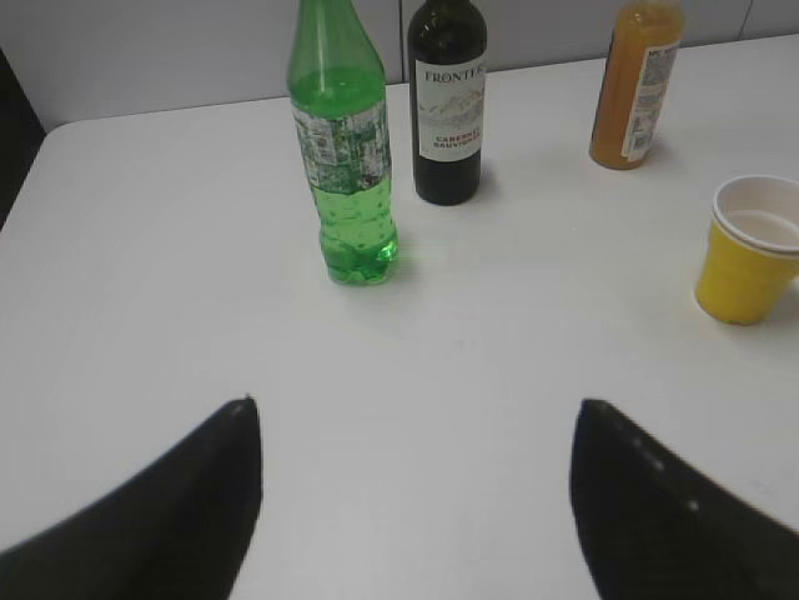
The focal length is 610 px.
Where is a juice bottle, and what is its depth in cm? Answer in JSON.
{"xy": [647, 31], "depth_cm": 49.9}
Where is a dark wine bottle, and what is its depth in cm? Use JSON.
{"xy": [447, 34], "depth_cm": 43.9}
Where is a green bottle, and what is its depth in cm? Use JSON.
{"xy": [337, 78], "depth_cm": 36.7}
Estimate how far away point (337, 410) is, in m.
0.418
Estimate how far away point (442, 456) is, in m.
0.391
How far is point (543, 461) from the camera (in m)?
0.387
